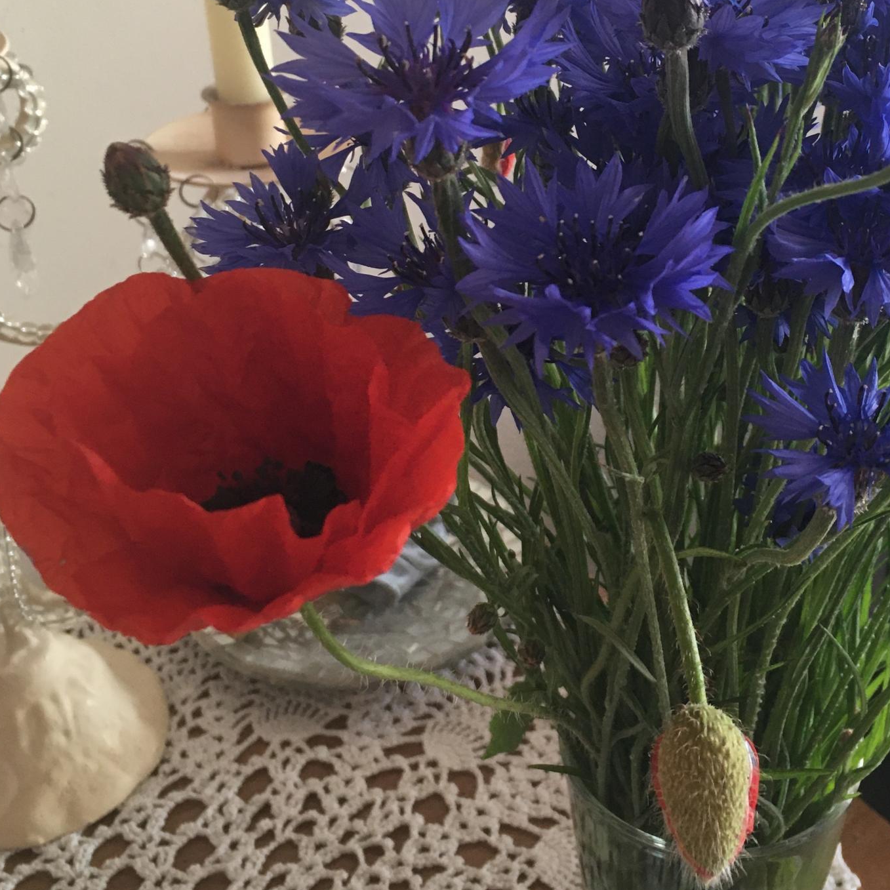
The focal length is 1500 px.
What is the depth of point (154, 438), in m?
0.326
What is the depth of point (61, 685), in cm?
59.3
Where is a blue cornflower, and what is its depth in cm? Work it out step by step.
Position in the image: (419, 67)
Opposite edges: (295, 104), (560, 23)
Apparent size = sqrt((560 - 295)^2 + (104 - 23)^2) = 277 px
Actual size: about 5.4 cm
Distance from the camera = focal length * actual size / apparent size = 1500 * 5.4 / 277 = 29.2 cm
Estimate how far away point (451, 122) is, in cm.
28.0
